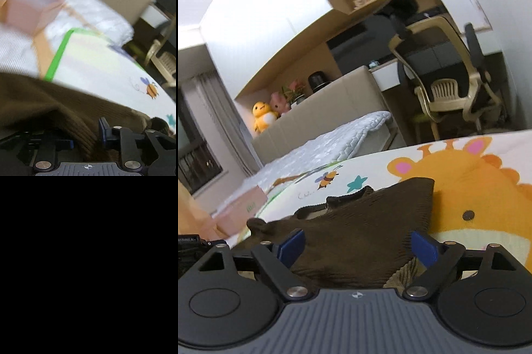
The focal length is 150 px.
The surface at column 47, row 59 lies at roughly 25.6 cm from the camera.
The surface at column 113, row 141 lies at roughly 9.3 cm from the camera.
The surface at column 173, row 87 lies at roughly 107.3 cm from the camera.
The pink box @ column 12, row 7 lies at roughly 23.5 cm from the camera.
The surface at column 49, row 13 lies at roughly 31.6 cm from the camera.
